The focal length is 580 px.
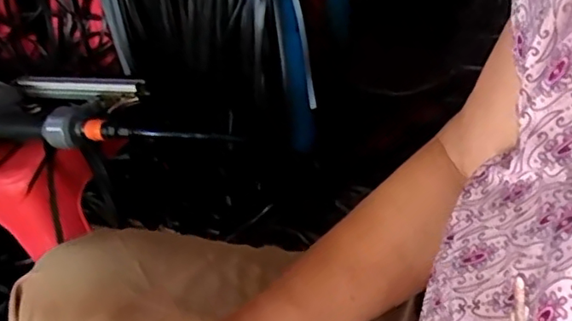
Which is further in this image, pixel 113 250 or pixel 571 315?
pixel 113 250

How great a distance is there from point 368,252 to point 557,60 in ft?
0.581

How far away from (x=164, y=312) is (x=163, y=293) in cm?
1.4

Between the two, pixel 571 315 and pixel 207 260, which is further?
pixel 207 260

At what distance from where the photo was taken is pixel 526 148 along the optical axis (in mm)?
243

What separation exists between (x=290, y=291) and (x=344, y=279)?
35 mm

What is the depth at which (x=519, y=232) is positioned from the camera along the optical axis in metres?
0.238

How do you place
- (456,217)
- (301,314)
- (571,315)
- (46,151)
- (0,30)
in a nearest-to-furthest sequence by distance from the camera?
(571,315) → (456,217) → (301,314) → (46,151) → (0,30)

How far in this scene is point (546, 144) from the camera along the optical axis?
0.780 feet

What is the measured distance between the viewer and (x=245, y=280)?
441 mm

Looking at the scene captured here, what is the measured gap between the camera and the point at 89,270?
1.416 feet

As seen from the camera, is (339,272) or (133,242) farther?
(133,242)

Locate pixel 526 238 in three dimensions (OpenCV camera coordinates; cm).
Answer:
(9.7, 3.2, 23.4)

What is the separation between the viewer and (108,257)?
440mm

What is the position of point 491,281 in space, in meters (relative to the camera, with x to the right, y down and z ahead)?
(0.085, 0.050, 0.239)

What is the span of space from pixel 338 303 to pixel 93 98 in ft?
1.869

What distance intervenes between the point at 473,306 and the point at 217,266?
0.249 m

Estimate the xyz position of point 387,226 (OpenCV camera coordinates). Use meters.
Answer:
(0.065, 0.043, 0.371)

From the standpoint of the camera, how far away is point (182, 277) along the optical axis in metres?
0.435

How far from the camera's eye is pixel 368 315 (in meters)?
0.362

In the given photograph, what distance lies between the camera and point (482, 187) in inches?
11.14

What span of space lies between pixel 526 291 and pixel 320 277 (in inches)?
6.31

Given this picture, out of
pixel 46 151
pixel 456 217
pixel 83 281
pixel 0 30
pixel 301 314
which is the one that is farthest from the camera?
pixel 0 30
